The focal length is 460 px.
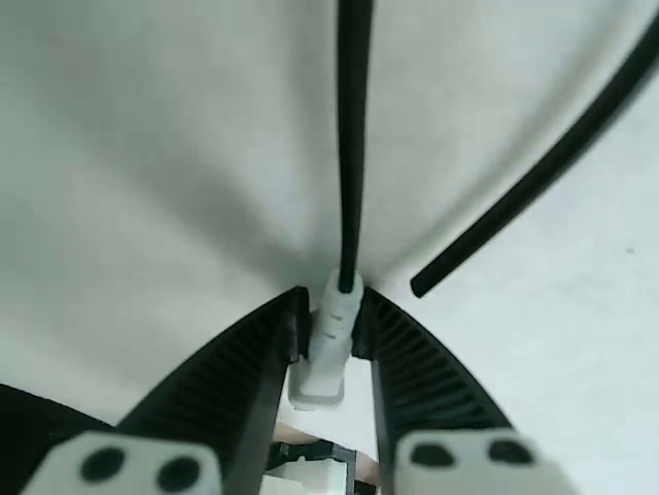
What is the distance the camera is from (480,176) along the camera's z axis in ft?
0.288

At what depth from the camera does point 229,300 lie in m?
0.130

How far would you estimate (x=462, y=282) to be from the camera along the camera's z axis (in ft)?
0.369

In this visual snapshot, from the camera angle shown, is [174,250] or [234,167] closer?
[234,167]

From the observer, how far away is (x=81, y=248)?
120mm

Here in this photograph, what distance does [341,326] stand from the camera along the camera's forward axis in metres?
0.117

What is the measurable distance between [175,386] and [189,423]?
0.010 meters

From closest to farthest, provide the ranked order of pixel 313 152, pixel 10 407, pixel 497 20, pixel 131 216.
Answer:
pixel 497 20, pixel 313 152, pixel 131 216, pixel 10 407

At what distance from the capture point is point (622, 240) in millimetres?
96

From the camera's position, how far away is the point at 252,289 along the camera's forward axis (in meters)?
0.125

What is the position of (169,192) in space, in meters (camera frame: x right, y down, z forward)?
(-0.037, -0.012, 0.101)

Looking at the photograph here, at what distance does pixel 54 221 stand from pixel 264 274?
5.2 centimetres

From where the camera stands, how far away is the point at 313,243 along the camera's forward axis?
10.8cm

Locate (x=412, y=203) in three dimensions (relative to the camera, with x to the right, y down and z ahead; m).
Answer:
(0.015, -0.009, 0.095)

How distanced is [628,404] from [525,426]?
3.6 centimetres
